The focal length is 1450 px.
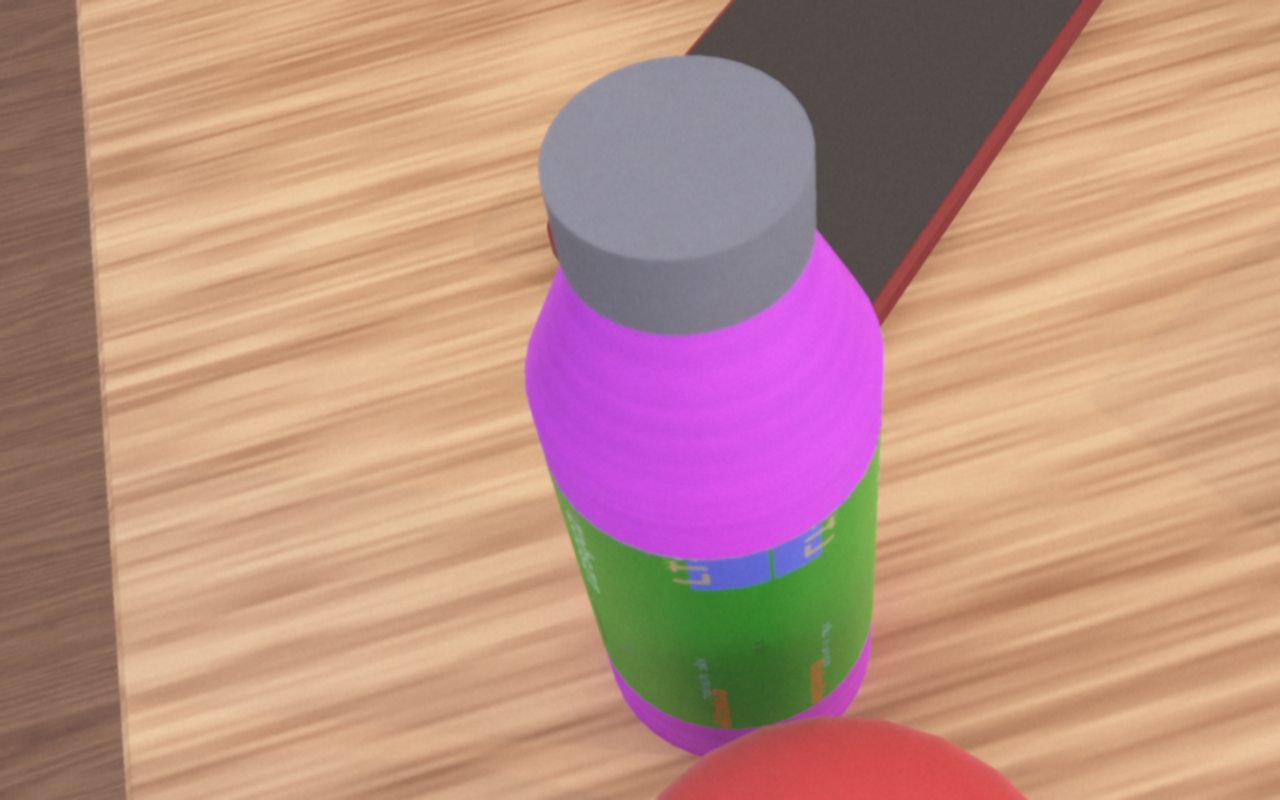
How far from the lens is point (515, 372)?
0.29 m

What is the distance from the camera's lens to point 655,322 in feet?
0.52

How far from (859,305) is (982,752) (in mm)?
98

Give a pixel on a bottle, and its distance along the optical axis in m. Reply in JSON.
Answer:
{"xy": [708, 400], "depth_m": 0.165}

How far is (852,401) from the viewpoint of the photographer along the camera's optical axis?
17.6cm

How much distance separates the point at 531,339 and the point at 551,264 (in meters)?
0.12

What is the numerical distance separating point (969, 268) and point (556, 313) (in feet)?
0.48

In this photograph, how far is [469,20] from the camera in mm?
357

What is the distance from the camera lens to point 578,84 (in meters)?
0.34

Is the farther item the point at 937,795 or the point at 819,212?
the point at 819,212

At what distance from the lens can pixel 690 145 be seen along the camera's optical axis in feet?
0.51

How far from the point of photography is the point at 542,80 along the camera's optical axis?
0.34m

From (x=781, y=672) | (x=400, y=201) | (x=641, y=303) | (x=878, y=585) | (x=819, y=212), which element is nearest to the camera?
(x=641, y=303)

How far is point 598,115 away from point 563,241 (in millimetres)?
16

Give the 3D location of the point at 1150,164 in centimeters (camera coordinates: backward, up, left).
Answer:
(-30.7, 5.0, -10.8)

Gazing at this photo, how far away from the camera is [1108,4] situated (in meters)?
0.34

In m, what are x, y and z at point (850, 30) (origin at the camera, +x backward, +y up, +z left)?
(-0.328, 0.084, -0.048)
